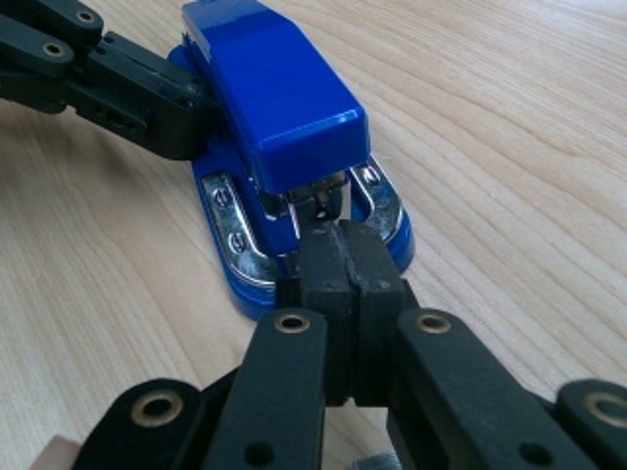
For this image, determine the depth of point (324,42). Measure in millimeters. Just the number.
193
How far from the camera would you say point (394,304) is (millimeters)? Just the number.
74
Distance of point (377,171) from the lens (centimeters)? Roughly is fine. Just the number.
12
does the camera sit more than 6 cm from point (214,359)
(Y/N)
Y
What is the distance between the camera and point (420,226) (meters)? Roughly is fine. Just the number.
0.14
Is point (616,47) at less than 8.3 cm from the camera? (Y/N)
N
